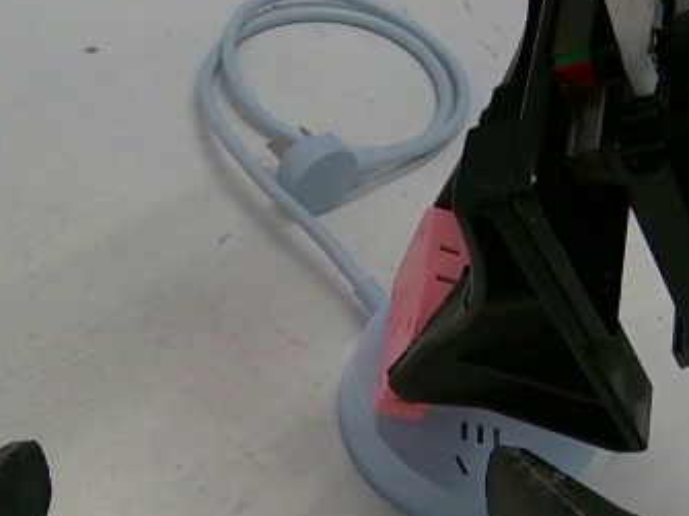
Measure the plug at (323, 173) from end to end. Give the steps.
Actual size ≈ 3.7 cm
Edges: (279, 183), (357, 166)
Size in the image = sqrt((357 - 279)^2 + (183 - 166)^2) = 80 px
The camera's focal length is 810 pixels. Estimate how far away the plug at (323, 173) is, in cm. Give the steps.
Depth = focal length * actual size / size in the image = 810 * 3.7 / 80 = 37.5 cm
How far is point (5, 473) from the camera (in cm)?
13.0
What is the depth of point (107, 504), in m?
0.294
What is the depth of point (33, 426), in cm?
30.6
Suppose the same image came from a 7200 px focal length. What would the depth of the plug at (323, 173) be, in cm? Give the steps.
Depth = focal length * actual size / size in the image = 7200 * 3.7 / 80 = 333.0 cm
